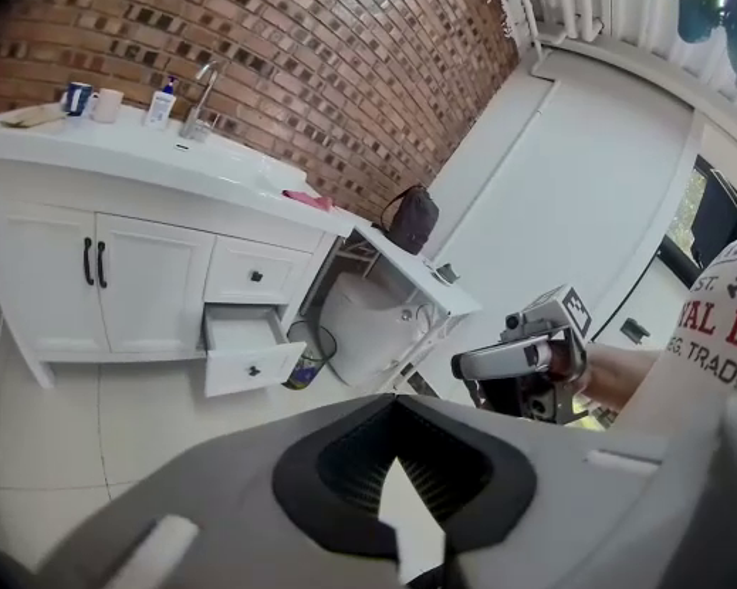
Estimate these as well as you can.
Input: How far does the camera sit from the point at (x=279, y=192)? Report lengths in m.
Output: Roughly 0.612 m
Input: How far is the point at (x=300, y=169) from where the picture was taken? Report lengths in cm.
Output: Roughly 91.4 cm
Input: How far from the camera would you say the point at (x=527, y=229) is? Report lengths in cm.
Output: Roughly 100.9 cm
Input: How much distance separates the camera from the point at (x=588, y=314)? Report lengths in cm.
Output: Roughly 18.7 cm
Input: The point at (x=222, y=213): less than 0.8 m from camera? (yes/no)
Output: Yes
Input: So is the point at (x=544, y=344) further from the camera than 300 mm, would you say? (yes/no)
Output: No
